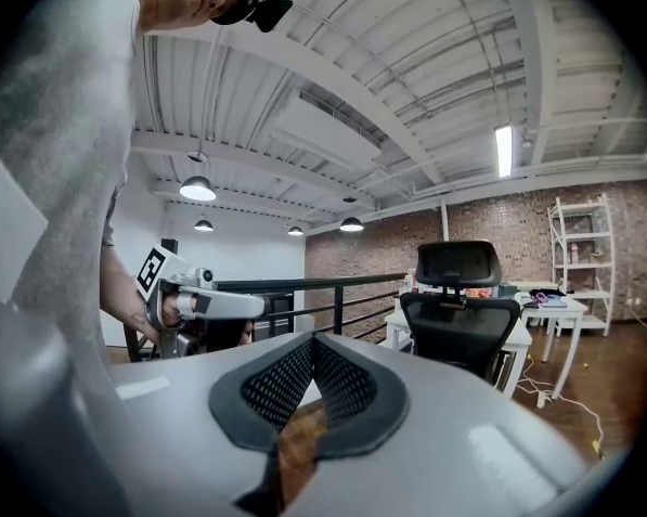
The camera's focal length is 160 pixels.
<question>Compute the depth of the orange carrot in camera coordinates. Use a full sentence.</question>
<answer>I can't find the orange carrot in this picture.</answer>
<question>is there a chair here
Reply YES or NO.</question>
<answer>YES</answer>
